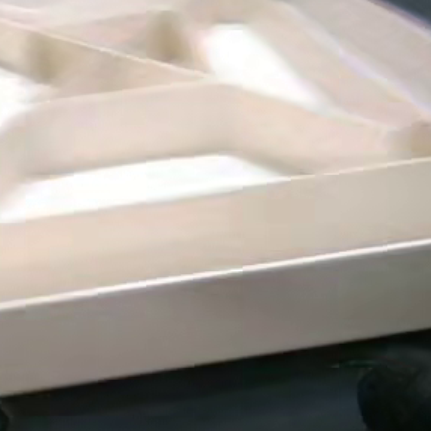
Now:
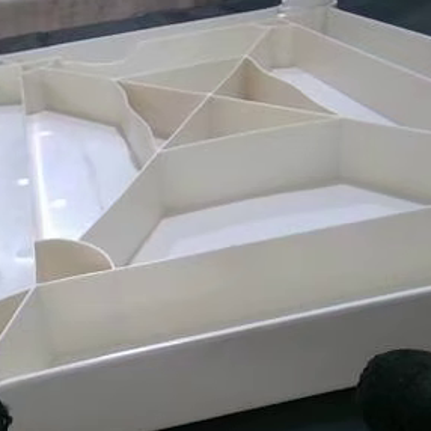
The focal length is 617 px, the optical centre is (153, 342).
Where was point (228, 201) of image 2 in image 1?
[96, 165]
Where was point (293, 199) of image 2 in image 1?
[162, 167]
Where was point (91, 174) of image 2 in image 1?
out of view
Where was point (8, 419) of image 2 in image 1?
on the gripper
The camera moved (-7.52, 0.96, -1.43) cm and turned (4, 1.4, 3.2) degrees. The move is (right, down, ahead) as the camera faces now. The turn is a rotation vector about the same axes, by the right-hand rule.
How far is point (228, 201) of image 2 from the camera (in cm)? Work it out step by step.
In image 1: (96, 165)
Lens distortion: small
Without the rotation = (96, 165) rotated by (-4, -1.4, -3.2) degrees = (73, 214)
Shift in x = 73 - 228 = -155 px
Pixels from centre = 73 - 153 = -80 px
Depth = (focal length * move right - pixels from centre * move ahead) / shift = (617 * (-7.52) - (-80) * (-1.43)) / (-155) = (-4639.84 - 114.4) / (-155) = -4754.24 / (-155) = 30.7 cm
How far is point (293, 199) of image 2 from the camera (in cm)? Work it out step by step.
In image 1: (162, 167)
Lens distortion: small
Without the rotation = (162, 167) rotated by (-4, -1.4, -3.2) degrees = (138, 213)
Shift in x = 138 - 293 = -155 px
Pixels from centre = 138 - 153 = -15 px
Depth = (focal length * move right - pixels from centre * move ahead) / shift = (617 * (-7.52) - (-15) * (-1.43)) / (-155) = (-4639.84 - 21.45) / (-155) = -4661.29 / (-155) = 30.1 cm
